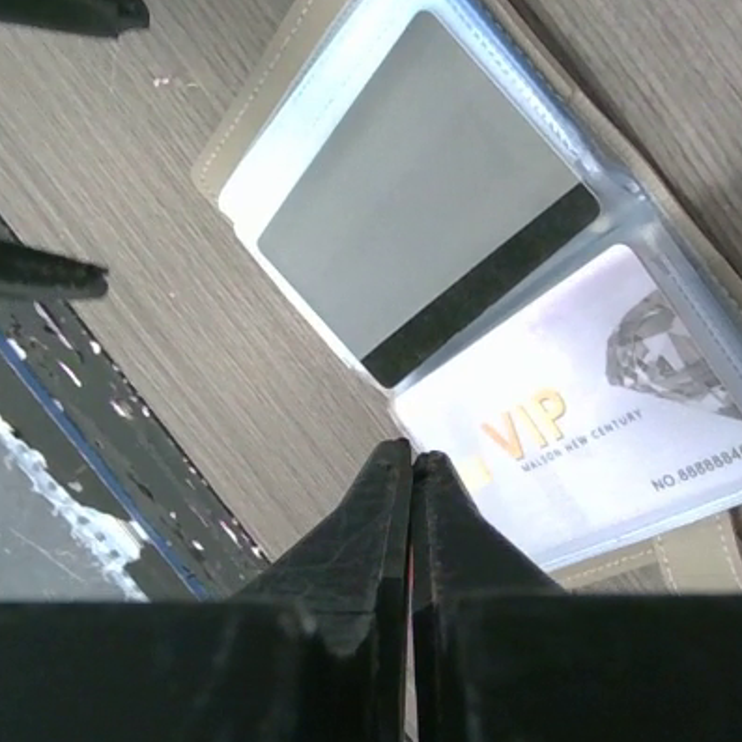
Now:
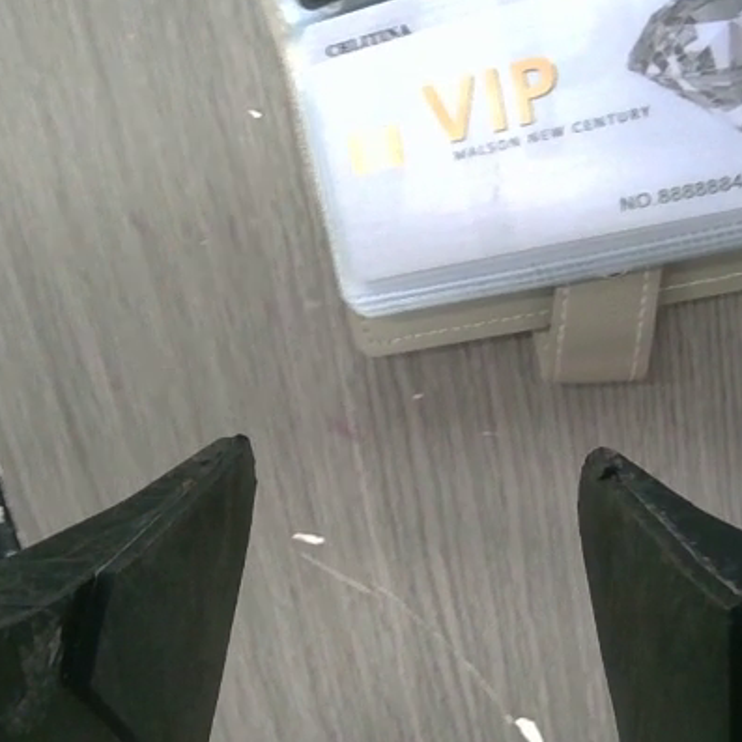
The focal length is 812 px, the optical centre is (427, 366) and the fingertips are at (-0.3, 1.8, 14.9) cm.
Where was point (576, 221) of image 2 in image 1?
[628, 503]
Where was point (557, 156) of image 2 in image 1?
[591, 457]
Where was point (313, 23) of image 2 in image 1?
[395, 396]
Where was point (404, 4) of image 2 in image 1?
[443, 371]
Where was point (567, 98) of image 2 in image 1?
[578, 414]
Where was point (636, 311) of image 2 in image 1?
[721, 548]
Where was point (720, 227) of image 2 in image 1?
out of view
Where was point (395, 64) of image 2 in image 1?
[456, 412]
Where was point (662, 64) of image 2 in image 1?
[633, 375]
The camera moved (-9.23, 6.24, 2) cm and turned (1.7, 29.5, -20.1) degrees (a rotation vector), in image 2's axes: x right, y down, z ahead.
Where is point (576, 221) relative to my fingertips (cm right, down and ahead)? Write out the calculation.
Match in image 1: (628, 503)
Lens distortion: small
With the camera's turn undone = (628, 503) rotated by (-1.7, -29.5, 20.1) degrees = (142, 518)
Shift in x = 142 − 576 = -434 px
Pixels from centre = 142 − 427 = -285 px
Depth = (focal length × move right − pixels from centre × move ahead) / shift = (812 × (-9.23) − (-285) × 2) / (-434) = (-7494.76 − (-570)) / (-434) = -6924.76 / (-434) = 16.0 cm
Right of the camera = (x − centre x) × depth / focal length = (576 − 427) × 16.0 / 812 = 2.9 cm
Down from the camera = (y − centre y) × depth / focal length = (221 − 366) × 16.0 / 812 = -2.9 cm
From the fingertips = (right, down, depth) − fingertips = (2.9, -2.9, 16.0) − (-0.3, 1.8, 14.9) = (3.2, -4.7, 1.1) cm
Between the fingers? no
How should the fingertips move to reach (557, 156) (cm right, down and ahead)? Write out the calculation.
Match in image 1: (591, 457)
Lens distortion: small
With the camera's turn undone = (591, 457) rotated by (-1.7, -29.5, 20.1) degrees = (122, 463)
Shift in x = 122 − 557 = -435 px
Pixels from centre = 122 − 427 = -305 px
Depth = (focal length × move right − pixels from centre × move ahead) / shift = (812 × (-9.23) − (-305) × 2) / (-435) = (-7494.76 − (-610)) / (-435) = -6884.76 / (-435) = 15.8 cm
Right of the camera = (x − centre x) × depth / focal length = (557 − 427) × 15.8 / 812 = 2.5 cm
Down from the camera = (y − centre y) × depth / focal length = (156 − 366) × 15.8 / 812 = -4.1 cm
From the fingertips = (right, down, depth) − fingertips = (2.5, -4.1, 15.8) − (-0.3, 1.8, 14.9) = (2.8, -5.9, 0.9) cm
Between the fingers? no
